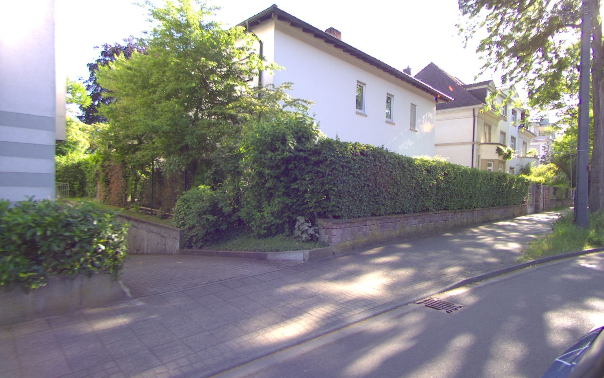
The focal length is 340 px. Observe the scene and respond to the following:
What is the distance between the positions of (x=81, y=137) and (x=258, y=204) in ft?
88.3

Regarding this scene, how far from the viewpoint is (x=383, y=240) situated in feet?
27.3

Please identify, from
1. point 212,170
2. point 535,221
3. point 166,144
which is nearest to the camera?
point 212,170

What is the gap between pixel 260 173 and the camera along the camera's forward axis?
8.07 metres

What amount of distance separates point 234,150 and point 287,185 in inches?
101

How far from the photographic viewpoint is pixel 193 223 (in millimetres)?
8552

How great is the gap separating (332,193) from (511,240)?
5907 mm

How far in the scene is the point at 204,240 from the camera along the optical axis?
28.1 ft

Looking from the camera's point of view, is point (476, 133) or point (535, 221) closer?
point (535, 221)

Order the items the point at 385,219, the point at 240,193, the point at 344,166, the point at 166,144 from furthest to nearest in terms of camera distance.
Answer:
the point at 166,144 > the point at 240,193 > the point at 385,219 > the point at 344,166

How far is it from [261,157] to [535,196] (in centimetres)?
2153

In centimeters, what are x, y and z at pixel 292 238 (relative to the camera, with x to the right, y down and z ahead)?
(-21, 102, 721)

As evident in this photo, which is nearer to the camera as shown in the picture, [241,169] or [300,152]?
[300,152]

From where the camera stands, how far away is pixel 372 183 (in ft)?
25.3

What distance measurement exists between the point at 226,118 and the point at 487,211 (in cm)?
1106

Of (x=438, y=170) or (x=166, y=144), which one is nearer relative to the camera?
(x=438, y=170)

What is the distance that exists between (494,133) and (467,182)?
901 inches

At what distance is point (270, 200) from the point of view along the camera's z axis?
8033 mm

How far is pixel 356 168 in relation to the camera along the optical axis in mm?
7275

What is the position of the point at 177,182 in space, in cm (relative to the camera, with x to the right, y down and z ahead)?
(-452, -23, 1217)

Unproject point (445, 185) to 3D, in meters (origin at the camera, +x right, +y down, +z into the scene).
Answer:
(4.52, -0.09, 10.76)

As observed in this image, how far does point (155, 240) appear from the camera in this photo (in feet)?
33.8

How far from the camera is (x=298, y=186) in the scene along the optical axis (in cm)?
761
